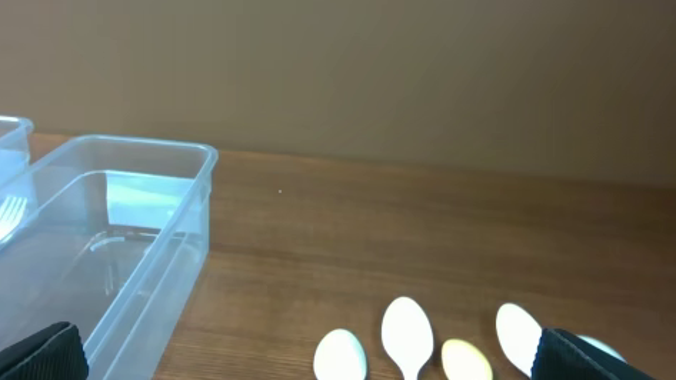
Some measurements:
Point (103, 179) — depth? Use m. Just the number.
0.404

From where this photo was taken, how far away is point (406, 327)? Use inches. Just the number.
13.6

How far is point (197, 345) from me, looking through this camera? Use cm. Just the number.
32.6

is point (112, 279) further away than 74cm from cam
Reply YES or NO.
NO

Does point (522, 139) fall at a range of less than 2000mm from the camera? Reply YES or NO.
YES

